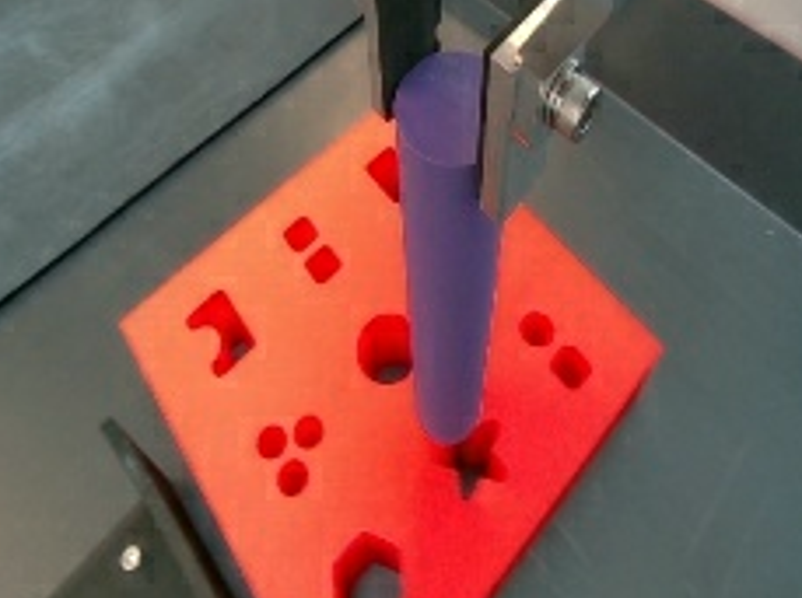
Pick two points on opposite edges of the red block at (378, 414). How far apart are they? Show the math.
Physical size: about 22.8 cm
Edge pixels: (211, 247), (518, 554)
Apparent size = sqrt((518 - 211)^2 + (554 - 247)^2) = 434 px
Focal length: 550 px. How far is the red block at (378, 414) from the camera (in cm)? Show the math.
Depth = focal length * physical size / apparent size = 550 * 22.8 / 434 = 28.9 cm
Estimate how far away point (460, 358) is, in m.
0.208
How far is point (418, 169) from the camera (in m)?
0.149
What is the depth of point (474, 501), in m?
0.275
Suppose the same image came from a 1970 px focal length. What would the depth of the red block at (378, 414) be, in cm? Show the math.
Depth = focal length * physical size / apparent size = 1970 * 22.8 / 434 = 103.5 cm
